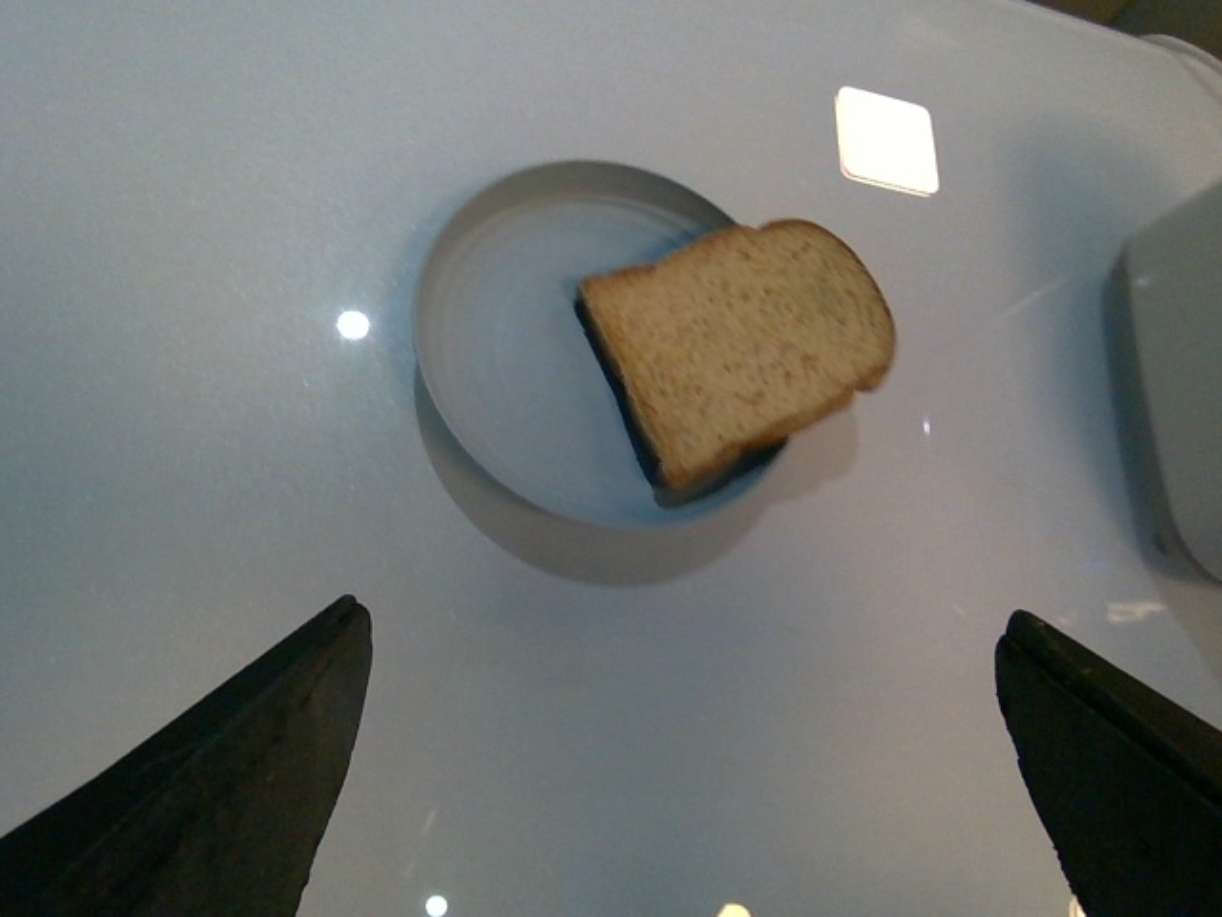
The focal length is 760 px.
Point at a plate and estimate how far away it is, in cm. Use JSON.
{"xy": [516, 383], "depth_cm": 36.5}
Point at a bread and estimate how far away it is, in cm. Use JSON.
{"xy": [749, 335], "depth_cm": 37.1}
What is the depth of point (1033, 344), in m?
0.481
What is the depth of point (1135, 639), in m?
0.427
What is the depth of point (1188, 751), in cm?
7.3
